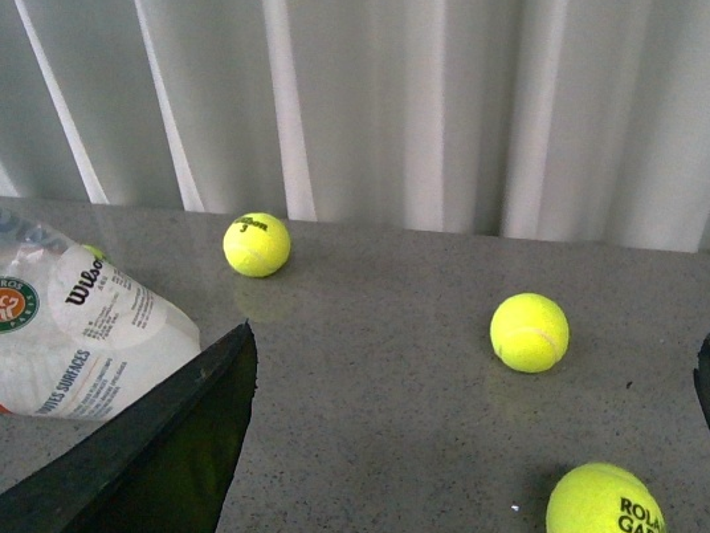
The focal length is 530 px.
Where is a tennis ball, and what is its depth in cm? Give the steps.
Location: (527, 330)
Opposite edges: (490, 332), (568, 332)
Size in pixels = 568 - 490 = 78 px
True size: about 6.7 cm
Depth = focal length * true size / size in pixels = 530 * 6.7 / 78 = 45.5 cm
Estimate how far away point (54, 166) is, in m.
0.719
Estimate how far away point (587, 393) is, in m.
0.448
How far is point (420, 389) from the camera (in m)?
0.449
